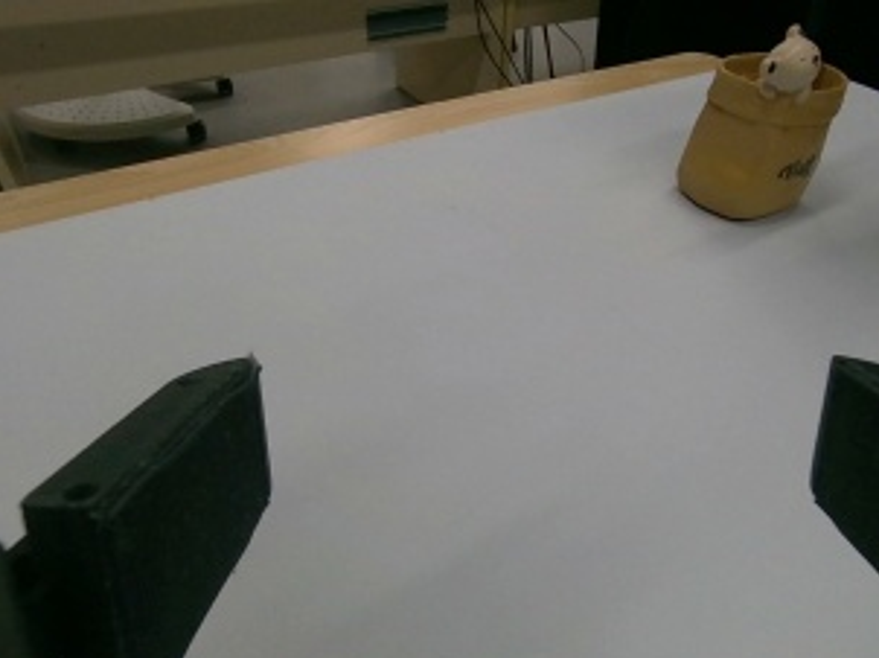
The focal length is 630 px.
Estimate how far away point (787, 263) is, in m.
0.350
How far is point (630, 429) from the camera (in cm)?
25.6
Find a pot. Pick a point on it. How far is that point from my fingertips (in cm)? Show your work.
Where the fingertips would meet: pixel (529, 390), depth ≈ 11.4 cm
Pot: pixel (755, 138), depth ≈ 35.2 cm
Forward = object depth − fingertip depth = 35.2 − 11.4 = 23.8 cm
Right of the fingertips ≈ 14.7 cm
Down from the fingertips ≈ -12.5 cm
Distance = √(forward² + right² + down²) = √(23.8² + 14.7² + (-12.5)²) = 30.6 cm
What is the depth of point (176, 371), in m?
0.270
